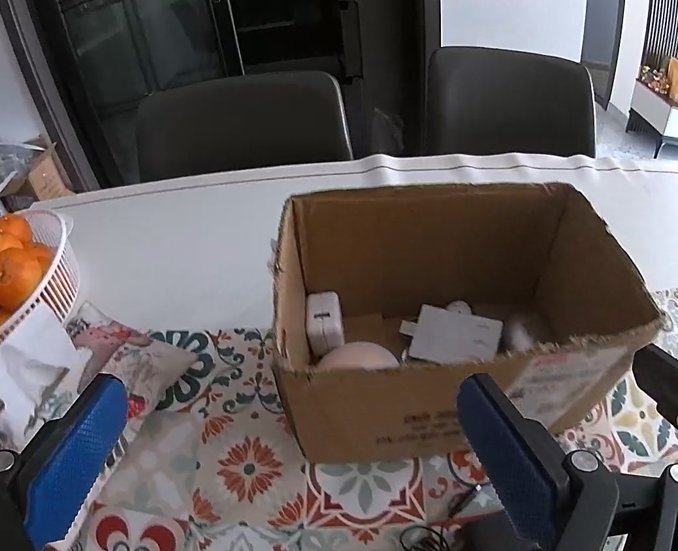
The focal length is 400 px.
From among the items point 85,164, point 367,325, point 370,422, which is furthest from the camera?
point 85,164

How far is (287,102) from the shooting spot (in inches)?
23.48

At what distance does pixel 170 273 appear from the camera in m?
0.459

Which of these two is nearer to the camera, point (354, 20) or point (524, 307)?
point (524, 307)

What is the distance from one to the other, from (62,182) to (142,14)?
0.830 meters

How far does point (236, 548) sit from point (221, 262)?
0.319 metres

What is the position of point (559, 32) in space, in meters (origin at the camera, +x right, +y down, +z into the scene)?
(0.861, -0.888, 1.138)

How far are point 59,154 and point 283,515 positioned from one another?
5.773 feet

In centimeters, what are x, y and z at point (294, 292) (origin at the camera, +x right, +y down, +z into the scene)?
(-3.2, 1.2, 28.3)

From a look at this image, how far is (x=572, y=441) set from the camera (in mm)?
292

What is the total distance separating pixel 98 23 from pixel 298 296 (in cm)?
152.4

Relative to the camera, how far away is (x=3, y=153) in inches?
46.05

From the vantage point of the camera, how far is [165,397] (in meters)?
0.346

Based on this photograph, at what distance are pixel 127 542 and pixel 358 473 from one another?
0.205 m

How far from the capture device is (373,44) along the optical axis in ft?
4.606

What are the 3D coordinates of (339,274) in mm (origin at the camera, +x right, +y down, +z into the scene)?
(1, -1, 346)

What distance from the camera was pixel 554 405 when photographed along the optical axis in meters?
0.239

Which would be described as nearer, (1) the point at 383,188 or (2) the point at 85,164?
(1) the point at 383,188

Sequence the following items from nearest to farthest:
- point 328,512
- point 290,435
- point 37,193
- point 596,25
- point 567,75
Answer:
point 328,512 → point 290,435 → point 567,75 → point 37,193 → point 596,25

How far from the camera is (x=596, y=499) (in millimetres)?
57

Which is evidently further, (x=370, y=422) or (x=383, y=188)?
(x=383, y=188)

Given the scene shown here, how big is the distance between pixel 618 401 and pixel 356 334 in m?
0.275

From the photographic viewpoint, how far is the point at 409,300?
1.222 feet
